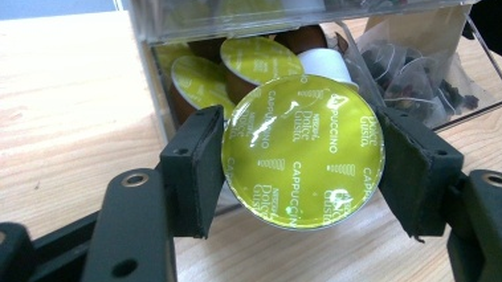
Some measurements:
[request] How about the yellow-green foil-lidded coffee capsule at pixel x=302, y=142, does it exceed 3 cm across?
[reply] Yep
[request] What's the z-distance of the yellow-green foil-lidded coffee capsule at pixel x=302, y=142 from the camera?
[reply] 8.6 cm
